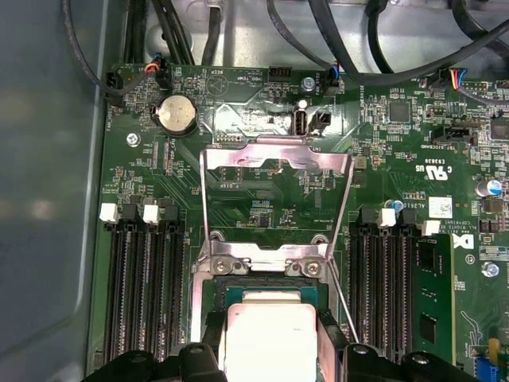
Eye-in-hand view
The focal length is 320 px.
Question: Hey, how wide's the chip at (398, 109)? Reply in plain English.
Answer: The true width of the chip at (398, 109) is 0.4 inches.

